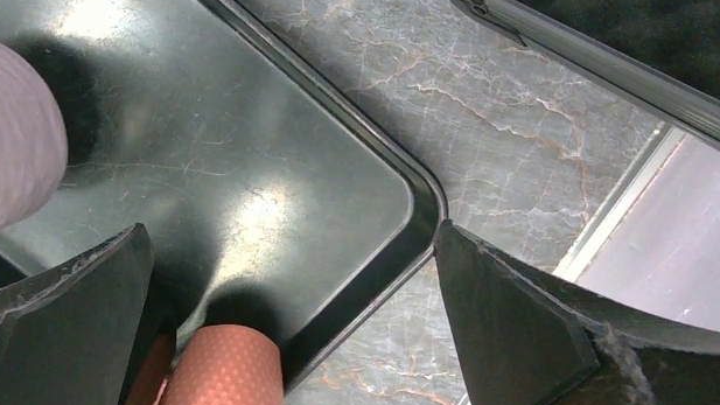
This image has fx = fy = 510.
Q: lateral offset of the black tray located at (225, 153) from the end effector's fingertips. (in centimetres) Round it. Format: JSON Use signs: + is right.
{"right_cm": -4}
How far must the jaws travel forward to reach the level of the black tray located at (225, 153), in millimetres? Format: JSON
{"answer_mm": 119}
